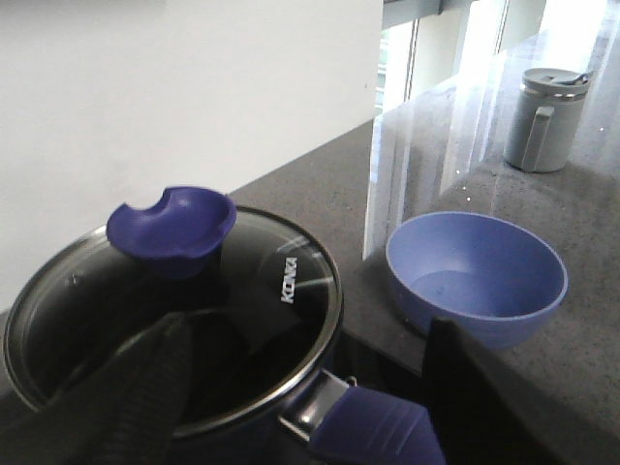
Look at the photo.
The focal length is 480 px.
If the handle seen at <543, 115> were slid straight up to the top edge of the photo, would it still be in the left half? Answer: no
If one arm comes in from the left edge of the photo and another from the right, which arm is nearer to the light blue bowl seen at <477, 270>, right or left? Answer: right
